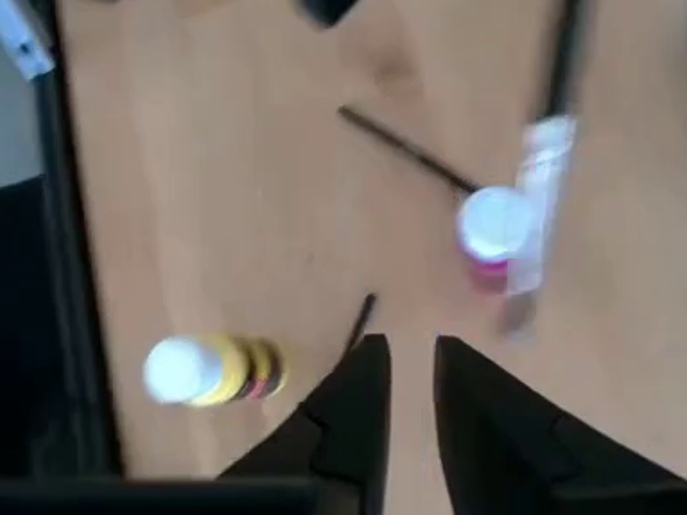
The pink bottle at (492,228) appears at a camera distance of 22.3cm.
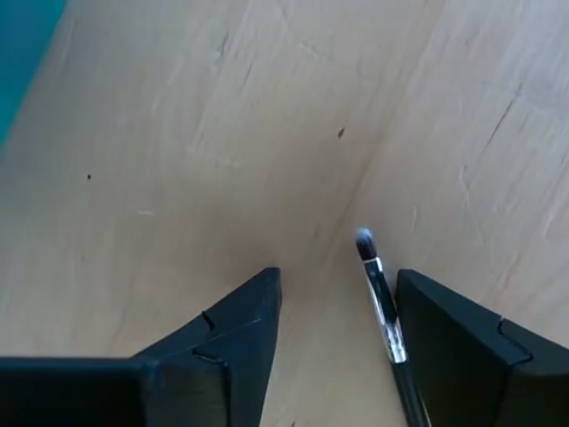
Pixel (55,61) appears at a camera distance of 9.8cm.
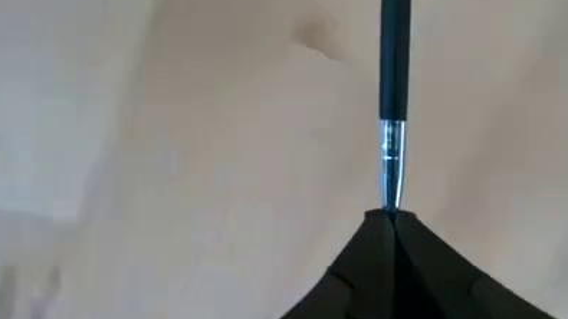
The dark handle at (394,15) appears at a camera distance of 9.9cm.
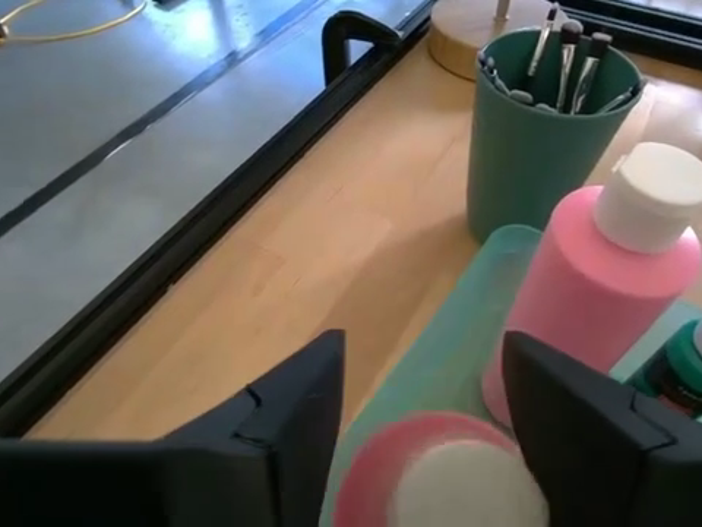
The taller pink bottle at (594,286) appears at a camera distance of 14.6cm.
